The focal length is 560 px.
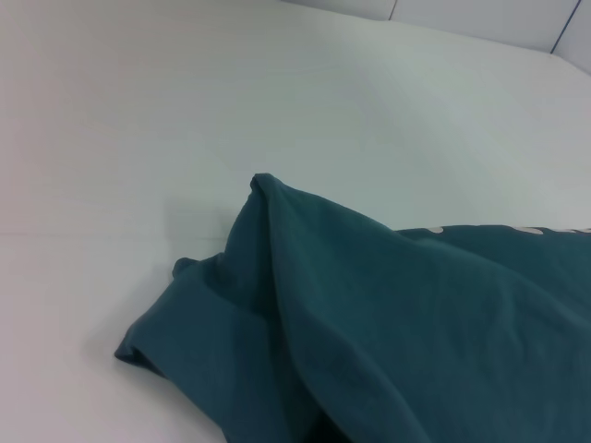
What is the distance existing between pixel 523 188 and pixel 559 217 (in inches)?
1.82

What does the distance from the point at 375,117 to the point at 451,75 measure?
0.860 ft

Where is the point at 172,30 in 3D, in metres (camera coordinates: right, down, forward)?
(-0.130, -0.217, 0.631)

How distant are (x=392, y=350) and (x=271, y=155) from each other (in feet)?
0.711

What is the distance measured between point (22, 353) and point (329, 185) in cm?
26.3

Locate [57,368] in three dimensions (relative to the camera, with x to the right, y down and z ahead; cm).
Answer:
(-10.3, 6.4, 25.4)

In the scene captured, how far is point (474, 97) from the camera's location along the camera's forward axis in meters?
0.744

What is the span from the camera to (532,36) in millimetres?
1067

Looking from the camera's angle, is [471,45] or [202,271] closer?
[202,271]

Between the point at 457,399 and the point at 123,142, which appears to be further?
the point at 123,142

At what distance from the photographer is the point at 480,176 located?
0.546 m

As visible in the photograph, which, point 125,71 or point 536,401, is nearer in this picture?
point 536,401

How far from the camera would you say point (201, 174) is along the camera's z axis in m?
0.412

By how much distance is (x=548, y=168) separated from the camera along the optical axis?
24.18 inches

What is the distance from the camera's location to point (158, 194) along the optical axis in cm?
37.9

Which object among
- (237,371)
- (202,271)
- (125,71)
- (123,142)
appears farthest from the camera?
(125,71)

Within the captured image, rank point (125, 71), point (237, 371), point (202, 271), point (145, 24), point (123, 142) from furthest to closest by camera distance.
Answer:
point (145, 24), point (125, 71), point (123, 142), point (202, 271), point (237, 371)

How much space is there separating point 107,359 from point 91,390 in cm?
1.8

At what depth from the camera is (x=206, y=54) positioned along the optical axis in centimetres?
60.3

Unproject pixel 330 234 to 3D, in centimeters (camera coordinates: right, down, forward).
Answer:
(2.5, 0.6, 35.1)

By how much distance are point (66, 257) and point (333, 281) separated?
0.149 metres

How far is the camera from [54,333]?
26.8cm

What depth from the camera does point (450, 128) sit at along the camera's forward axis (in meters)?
0.628
